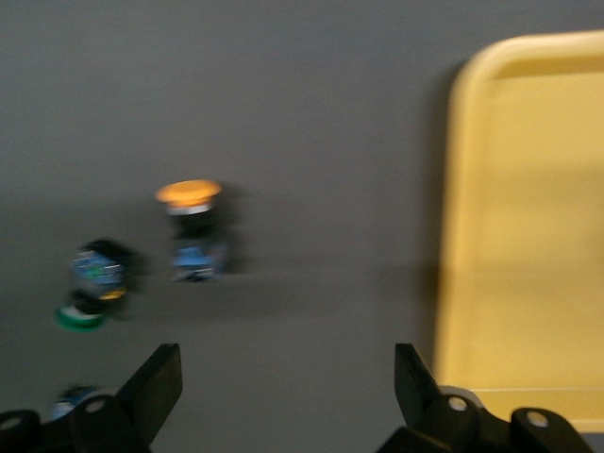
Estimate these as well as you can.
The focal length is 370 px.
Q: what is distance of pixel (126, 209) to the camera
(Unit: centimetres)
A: around 31.9 cm
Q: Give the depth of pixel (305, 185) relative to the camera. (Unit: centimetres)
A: around 30.4 cm
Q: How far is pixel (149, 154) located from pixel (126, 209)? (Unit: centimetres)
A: around 5.5 cm
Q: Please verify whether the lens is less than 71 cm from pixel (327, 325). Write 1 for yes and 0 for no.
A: 1
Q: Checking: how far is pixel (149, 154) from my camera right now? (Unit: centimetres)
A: around 30.2 cm
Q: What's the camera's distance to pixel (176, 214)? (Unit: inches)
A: around 11.2 in
